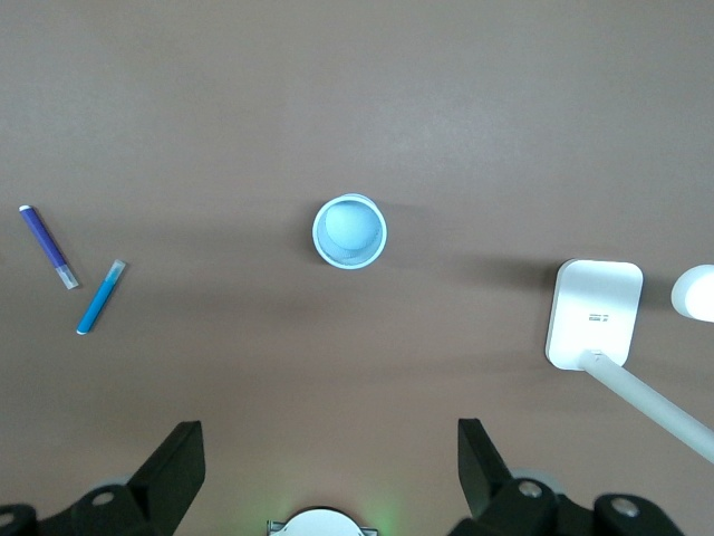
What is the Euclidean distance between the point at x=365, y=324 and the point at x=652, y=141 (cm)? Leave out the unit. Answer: 47.4
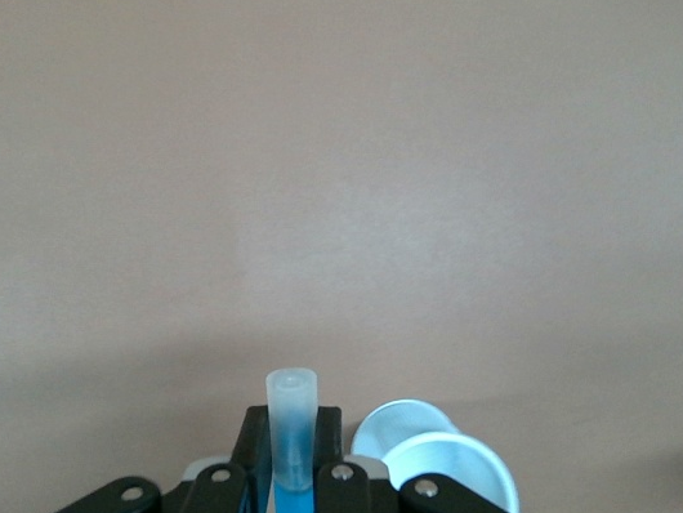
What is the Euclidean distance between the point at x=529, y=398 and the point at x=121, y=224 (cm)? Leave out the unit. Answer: 33.9
